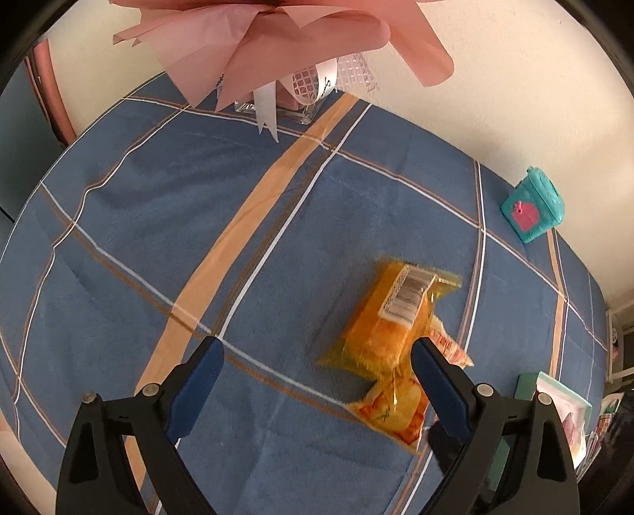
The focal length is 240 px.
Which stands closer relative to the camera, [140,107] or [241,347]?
[241,347]

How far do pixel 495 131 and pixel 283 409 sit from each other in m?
0.45

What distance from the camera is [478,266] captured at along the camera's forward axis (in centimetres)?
22.0

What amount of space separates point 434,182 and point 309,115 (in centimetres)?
17.8

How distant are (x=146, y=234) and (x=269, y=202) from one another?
119 millimetres

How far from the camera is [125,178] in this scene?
196mm

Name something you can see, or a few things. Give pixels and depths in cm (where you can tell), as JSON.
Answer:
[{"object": "teal toy box", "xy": [533, 210]}, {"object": "glass vase", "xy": [308, 113]}, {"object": "mint-rimmed tray", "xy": [527, 386]}, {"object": "yellow cake pack", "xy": [390, 323], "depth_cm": 13.9}]

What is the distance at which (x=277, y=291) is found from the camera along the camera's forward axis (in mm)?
181

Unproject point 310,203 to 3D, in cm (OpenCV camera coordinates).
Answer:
(-0.4, -6.2, 21.4)

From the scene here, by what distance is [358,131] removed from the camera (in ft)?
0.89

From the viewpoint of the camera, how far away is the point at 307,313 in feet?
0.59

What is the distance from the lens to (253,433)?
14.0cm

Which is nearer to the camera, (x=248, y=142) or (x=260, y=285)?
(x=260, y=285)

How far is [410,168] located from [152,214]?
0.28 meters

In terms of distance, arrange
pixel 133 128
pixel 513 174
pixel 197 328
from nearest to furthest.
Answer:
pixel 197 328, pixel 133 128, pixel 513 174

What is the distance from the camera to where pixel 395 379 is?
0.15 metres

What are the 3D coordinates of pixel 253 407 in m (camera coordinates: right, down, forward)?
(-0.043, 0.094, 0.147)

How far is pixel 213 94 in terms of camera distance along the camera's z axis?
272 mm
